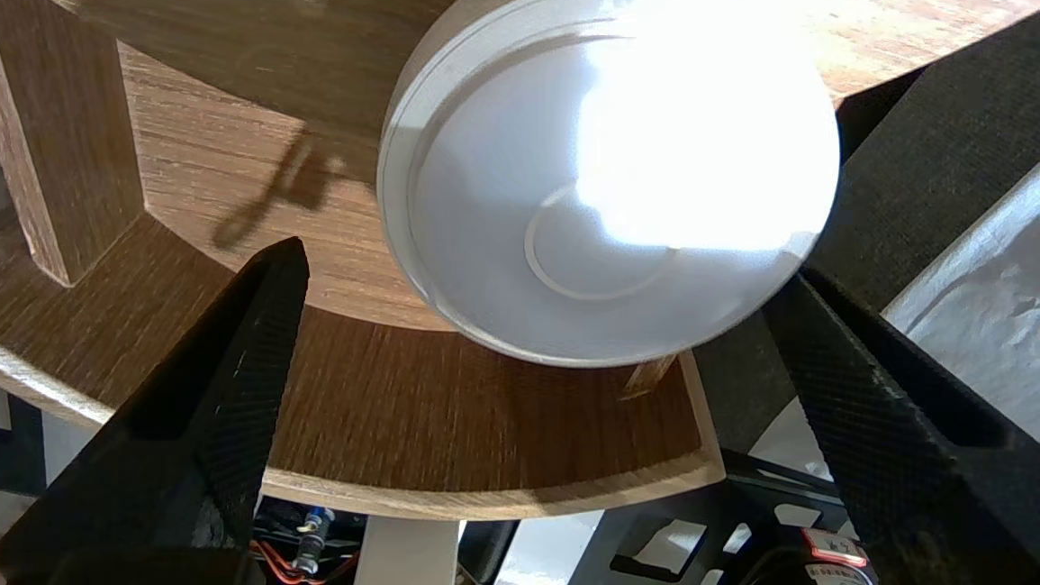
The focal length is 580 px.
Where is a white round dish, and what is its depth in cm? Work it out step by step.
Location: (609, 160)
Opposite edges: (378, 154), (838, 154)
Size in the image = 838 - 378 = 460 px
Actual size ≈ 7.4 cm
Distance = focal length × actual size / size in the image = 580 × 7.4 / 460 = 9.3 cm
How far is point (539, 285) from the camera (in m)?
0.106
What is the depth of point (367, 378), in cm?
31.0
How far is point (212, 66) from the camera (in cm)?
15.1
